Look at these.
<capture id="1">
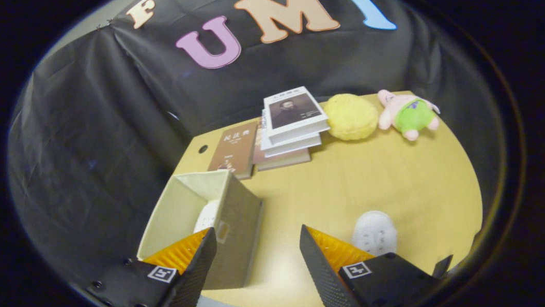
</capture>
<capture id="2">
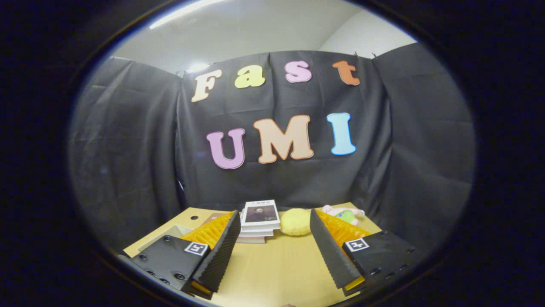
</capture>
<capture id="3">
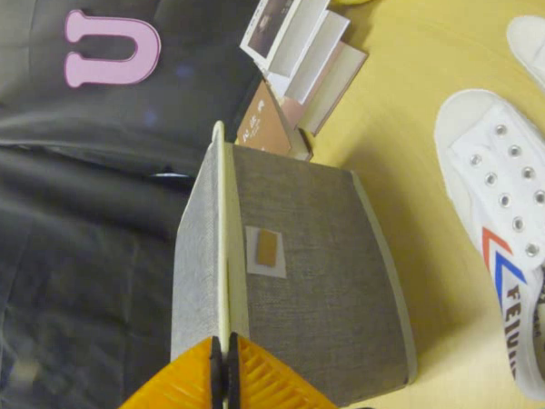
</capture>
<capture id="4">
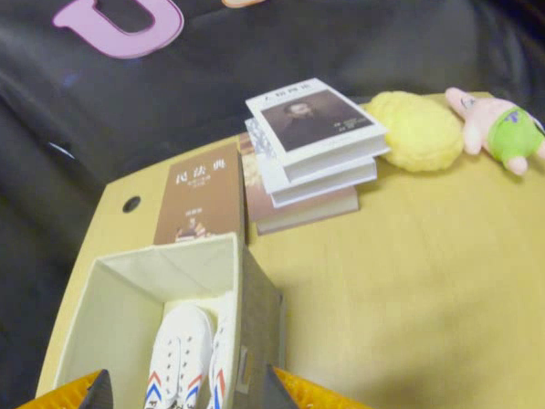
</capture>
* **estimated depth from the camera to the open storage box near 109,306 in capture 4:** 30.7 centimetres
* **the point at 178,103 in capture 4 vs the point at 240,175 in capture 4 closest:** the point at 240,175 in capture 4
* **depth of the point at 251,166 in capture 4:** 55.9 centimetres
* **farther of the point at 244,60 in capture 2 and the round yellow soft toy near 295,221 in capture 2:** the point at 244,60 in capture 2
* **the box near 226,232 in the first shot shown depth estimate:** 25.7 centimetres
